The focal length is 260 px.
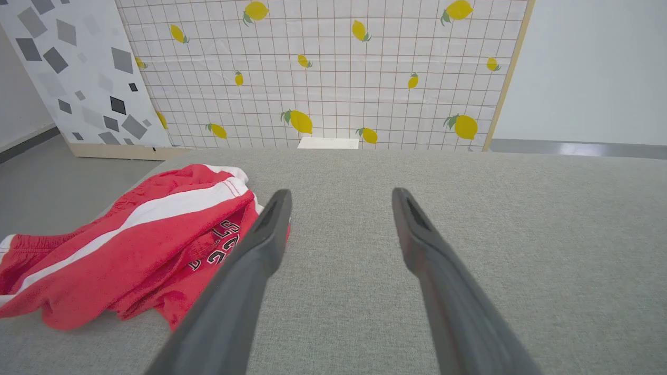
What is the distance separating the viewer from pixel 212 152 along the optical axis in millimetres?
470

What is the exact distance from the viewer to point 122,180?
101.9cm

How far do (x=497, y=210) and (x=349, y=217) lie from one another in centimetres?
17.3

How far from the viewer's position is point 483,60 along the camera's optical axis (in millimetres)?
751

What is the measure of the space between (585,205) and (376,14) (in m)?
0.685

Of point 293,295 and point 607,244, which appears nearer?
point 293,295

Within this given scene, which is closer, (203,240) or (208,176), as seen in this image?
(203,240)

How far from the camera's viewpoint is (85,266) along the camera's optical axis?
0.196 meters

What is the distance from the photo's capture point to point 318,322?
0.206 metres

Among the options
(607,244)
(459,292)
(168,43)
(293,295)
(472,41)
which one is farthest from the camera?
(168,43)

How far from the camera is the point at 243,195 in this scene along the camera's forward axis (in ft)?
0.923

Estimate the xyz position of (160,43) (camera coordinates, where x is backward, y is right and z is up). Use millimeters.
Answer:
(-809, -572, 476)

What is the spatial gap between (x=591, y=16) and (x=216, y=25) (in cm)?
121.6

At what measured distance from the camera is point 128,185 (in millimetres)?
992

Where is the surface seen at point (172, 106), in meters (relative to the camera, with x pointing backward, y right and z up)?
(-0.947, -0.609, 0.307)

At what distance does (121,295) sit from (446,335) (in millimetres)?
239

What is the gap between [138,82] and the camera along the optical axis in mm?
897

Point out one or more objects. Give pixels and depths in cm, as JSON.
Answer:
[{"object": "shorts", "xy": [133, 245], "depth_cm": 21.4}]
